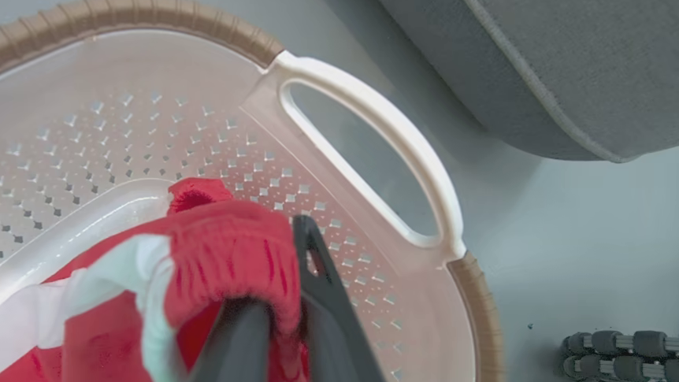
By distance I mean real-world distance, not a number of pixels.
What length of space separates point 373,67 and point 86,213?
30.8 cm

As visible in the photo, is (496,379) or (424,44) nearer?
(496,379)

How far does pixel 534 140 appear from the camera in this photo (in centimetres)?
37.0

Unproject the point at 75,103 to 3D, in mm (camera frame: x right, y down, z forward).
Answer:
(-105, -35, 140)

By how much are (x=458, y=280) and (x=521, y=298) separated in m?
0.29

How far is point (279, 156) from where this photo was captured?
19.8 cm

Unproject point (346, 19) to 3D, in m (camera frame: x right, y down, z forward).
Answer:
(0.007, -0.177, 0.410)

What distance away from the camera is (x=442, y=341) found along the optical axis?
0.19 meters

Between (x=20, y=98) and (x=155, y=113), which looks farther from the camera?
(x=155, y=113)

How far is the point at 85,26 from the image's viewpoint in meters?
0.12

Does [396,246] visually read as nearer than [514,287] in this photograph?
Yes

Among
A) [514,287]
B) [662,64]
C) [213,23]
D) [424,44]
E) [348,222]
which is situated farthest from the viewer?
[514,287]

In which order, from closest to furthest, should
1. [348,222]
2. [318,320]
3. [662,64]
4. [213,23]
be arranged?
[318,320]
[213,23]
[348,222]
[662,64]

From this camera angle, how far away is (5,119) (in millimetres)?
117

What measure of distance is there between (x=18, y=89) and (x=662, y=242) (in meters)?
0.76

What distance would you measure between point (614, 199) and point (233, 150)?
1.823 ft

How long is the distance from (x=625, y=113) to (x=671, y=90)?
30 millimetres

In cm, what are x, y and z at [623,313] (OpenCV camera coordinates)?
(34.5, 15.1, 51.2)

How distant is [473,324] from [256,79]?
0.482 feet

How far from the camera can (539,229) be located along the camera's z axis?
0.47m

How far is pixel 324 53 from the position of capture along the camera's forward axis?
38.4 centimetres

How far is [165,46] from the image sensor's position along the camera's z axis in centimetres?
14.5

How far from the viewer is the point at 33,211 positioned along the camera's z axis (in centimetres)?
16.6
